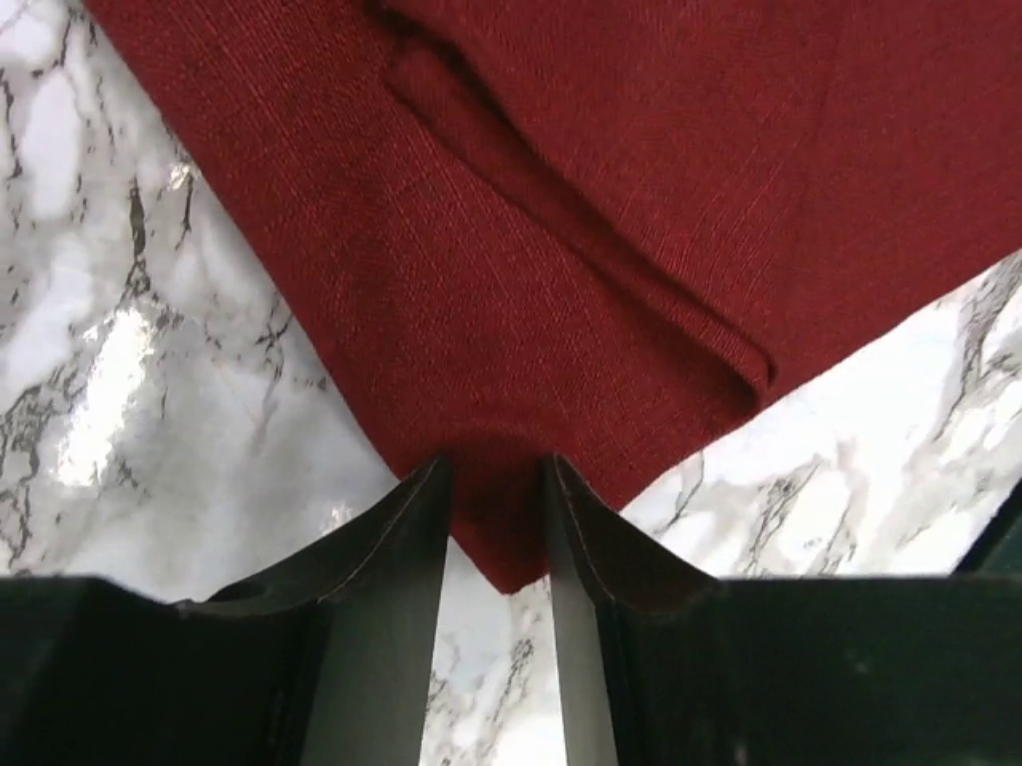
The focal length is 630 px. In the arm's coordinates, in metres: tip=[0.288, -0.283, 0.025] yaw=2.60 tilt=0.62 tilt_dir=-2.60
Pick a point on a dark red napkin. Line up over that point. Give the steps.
Dark red napkin: at (580, 230)
Where the gripper would land: (486, 466)
Gap right in the picture ≈ 0.020 m
Gap up in the picture ≈ 0.055 m
Picture right, in the arm's axes = (cos(yaw), sin(yaw)) = (cos(2.60), sin(2.60)) = (-0.857, 0.516)
Picture up, in the arm's axes = (-sin(yaw), cos(yaw)) = (-0.516, -0.857)
Move = gap right × picture right + gap up × picture up = 0.020 × (-0.857, 0.516) + 0.055 × (-0.516, -0.857) = (-0.046, -0.037) m
New position = tip + move = (0.288, -0.283) + (-0.046, -0.037) = (0.242, -0.320) m
Length of the move = √((-0.046)² + (-0.037)²) = 0.059 m
Lined up already (within 0.02 m)? 0.059 ≥ 0.02, so no
